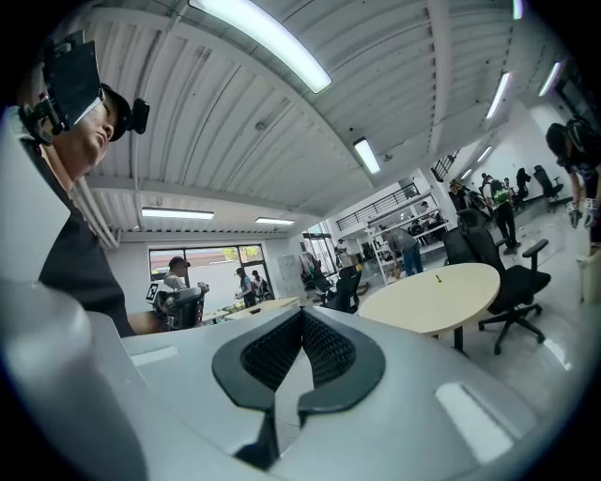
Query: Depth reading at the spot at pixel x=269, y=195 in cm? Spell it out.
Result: Three hundred centimetres.
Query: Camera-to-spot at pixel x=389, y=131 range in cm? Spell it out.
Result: One hundred ninety-five centimetres.
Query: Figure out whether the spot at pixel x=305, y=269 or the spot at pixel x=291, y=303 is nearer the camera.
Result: The spot at pixel x=291, y=303.
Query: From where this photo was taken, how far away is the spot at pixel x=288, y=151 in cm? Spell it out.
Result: One hundred ninety-seven centimetres.
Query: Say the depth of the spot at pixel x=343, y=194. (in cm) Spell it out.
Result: Four hundred six centimetres.
